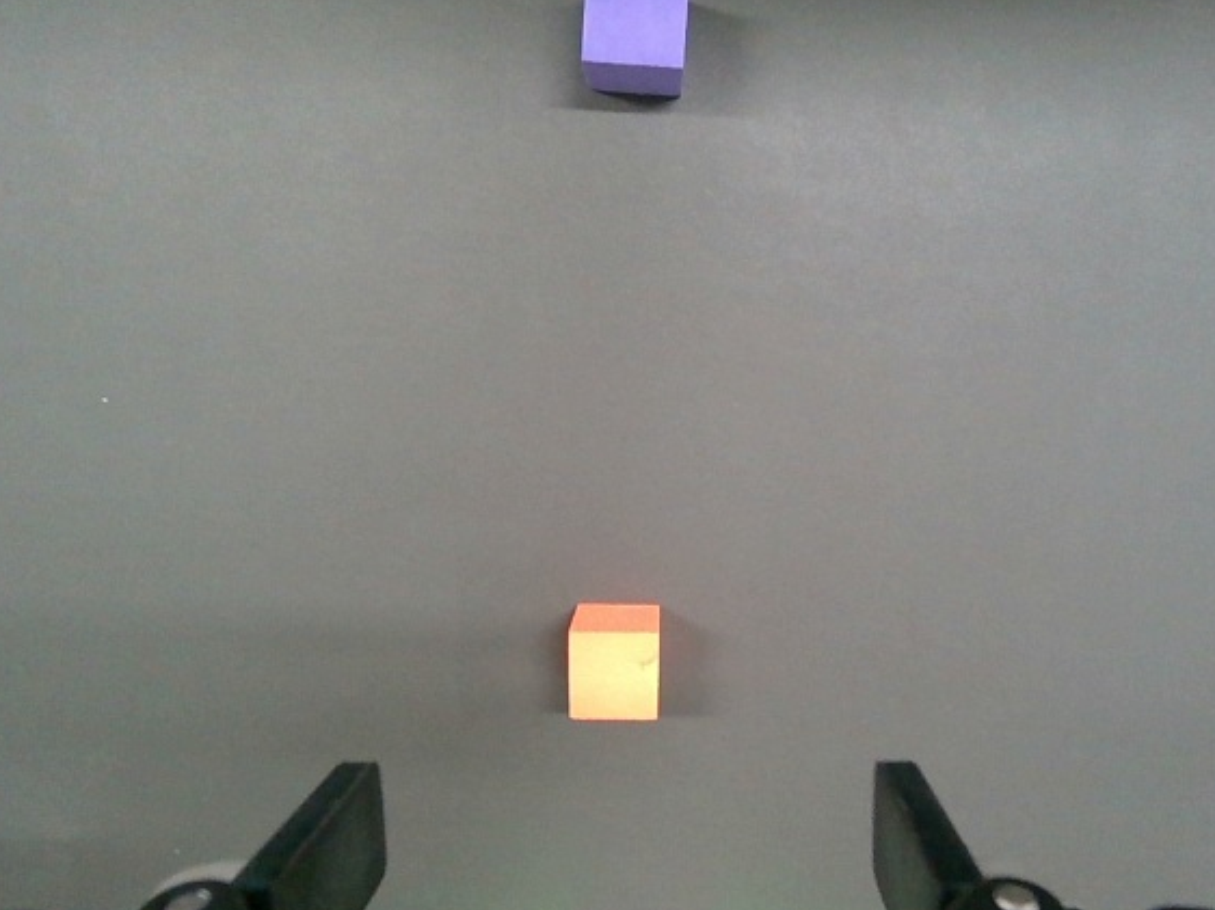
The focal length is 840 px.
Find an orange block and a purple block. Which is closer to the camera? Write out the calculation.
Orange block: at (617, 662), depth ≈ 55.6 cm
Purple block: at (636, 33), depth ≈ 48.9 cm
Comparison: 48.9 < 55.6
Closer: purple block
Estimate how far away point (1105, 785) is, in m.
0.64
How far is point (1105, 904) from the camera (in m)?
0.66
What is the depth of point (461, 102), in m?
0.55
